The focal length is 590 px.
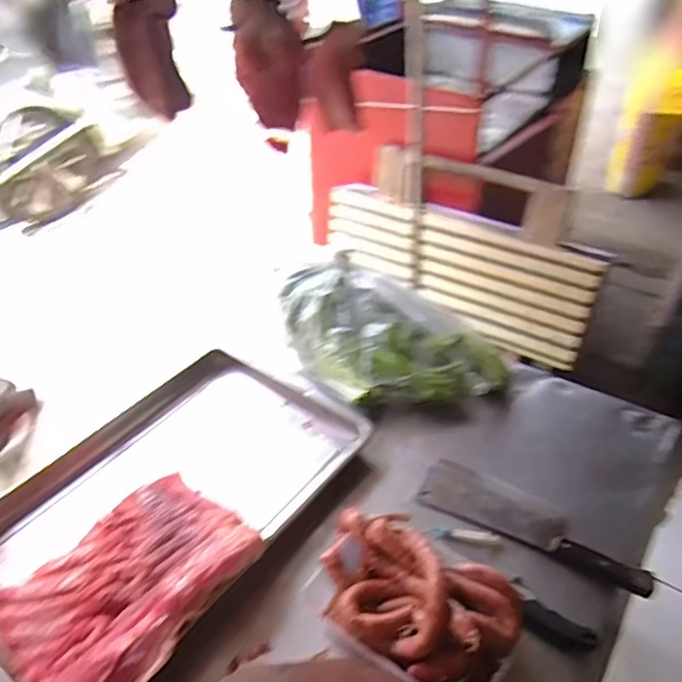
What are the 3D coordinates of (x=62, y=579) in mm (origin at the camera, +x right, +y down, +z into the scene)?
(-362, 314, 788)

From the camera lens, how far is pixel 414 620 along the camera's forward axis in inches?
26.74

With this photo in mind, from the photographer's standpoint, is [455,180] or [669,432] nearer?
[669,432]

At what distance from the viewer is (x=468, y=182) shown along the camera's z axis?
157.9 cm

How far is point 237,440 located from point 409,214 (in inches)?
36.05

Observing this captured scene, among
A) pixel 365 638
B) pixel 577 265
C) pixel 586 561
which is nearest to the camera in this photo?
pixel 365 638

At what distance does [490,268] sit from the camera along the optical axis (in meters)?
1.597

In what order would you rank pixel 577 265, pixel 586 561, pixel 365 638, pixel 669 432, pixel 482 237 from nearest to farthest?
pixel 365 638, pixel 586 561, pixel 669 432, pixel 577 265, pixel 482 237

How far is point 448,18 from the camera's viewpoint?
1755 mm

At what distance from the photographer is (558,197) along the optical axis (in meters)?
1.491

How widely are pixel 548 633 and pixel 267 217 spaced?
5.835 ft

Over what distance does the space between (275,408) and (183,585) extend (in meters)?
0.362

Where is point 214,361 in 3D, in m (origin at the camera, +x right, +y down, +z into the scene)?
(-0.232, 0.041, 1.118)

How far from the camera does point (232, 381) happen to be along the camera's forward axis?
43.22 inches

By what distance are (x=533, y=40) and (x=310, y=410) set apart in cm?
140.6

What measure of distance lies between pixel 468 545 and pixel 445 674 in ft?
0.659

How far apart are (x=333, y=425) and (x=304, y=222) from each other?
54.24 inches

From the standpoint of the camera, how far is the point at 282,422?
1.010 metres

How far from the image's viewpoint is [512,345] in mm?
1614

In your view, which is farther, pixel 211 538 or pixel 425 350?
pixel 425 350

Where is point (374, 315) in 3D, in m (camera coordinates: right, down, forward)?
(0.060, -0.043, 1.023)

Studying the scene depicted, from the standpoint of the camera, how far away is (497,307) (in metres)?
1.600

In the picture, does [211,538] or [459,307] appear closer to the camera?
[211,538]
